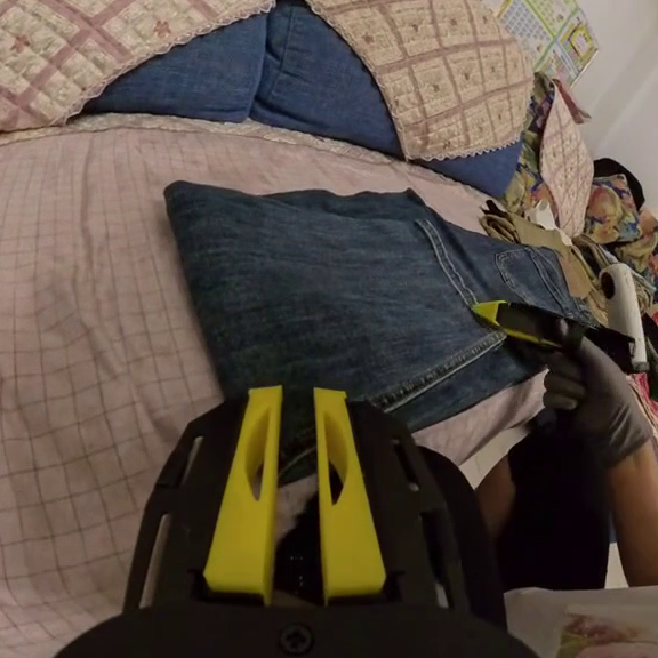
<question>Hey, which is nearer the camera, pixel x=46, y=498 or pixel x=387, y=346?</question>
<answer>Pixel x=46, y=498</answer>
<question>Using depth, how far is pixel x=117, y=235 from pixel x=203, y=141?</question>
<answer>About 32.0cm</answer>
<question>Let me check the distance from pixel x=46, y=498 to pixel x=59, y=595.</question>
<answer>About 6.4cm</answer>
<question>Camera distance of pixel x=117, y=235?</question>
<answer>About 28.7cm</answer>
